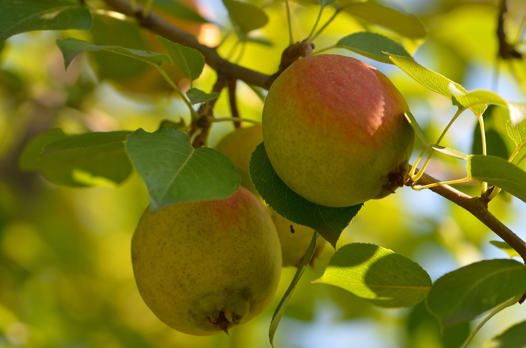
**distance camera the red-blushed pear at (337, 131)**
29.0cm

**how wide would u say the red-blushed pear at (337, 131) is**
6.6cm

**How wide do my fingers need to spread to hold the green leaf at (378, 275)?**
2.5cm

